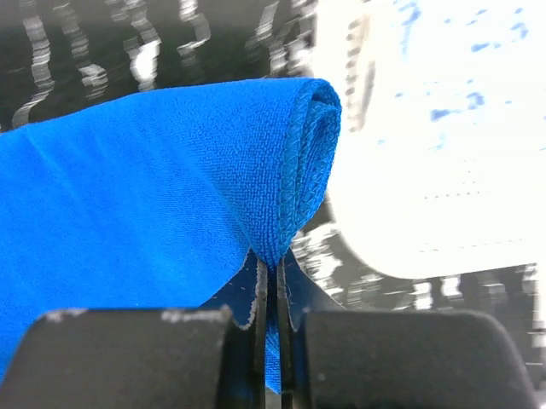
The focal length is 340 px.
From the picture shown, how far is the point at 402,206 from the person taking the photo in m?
0.306

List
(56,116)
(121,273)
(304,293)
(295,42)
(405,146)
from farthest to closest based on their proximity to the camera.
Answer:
(405,146), (295,42), (56,116), (121,273), (304,293)

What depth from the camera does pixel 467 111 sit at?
273 mm

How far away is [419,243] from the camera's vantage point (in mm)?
320

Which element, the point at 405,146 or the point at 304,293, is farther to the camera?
the point at 405,146

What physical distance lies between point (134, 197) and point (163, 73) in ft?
0.403

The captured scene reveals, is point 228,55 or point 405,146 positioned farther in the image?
point 405,146

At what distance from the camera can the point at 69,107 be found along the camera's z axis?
0.783 feet

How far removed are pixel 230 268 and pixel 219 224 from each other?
0.071ft

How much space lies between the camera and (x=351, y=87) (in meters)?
0.277

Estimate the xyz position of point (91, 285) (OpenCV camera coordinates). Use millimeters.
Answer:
(-115, 48, 206)

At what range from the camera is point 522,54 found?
0.273 metres

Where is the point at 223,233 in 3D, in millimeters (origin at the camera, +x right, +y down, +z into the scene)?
(-24, 11, 149)

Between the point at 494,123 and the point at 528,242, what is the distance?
0.151 metres

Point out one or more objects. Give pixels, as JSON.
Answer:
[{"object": "hem", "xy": [299, 163]}]

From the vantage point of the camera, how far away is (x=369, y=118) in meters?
0.283

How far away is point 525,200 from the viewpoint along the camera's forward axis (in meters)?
0.332

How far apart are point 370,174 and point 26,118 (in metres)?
0.267
